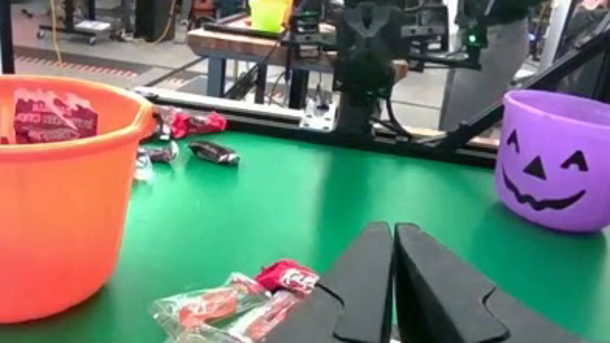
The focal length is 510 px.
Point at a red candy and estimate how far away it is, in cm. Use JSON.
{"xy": [55, 115], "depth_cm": 38.5}
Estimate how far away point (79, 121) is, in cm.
38.7
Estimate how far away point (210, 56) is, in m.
1.743
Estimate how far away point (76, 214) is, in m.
0.300
